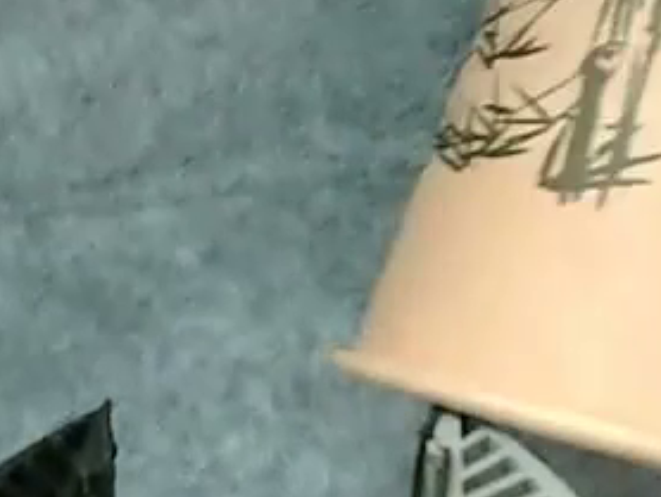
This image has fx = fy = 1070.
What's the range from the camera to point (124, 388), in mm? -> about 199 mm
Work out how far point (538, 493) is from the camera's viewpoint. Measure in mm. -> about 114 mm
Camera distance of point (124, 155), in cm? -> about 20.1 cm
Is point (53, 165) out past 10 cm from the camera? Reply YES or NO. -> YES
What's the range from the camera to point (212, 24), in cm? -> about 19.8 cm
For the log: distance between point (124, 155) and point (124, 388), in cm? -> about 4.4 cm
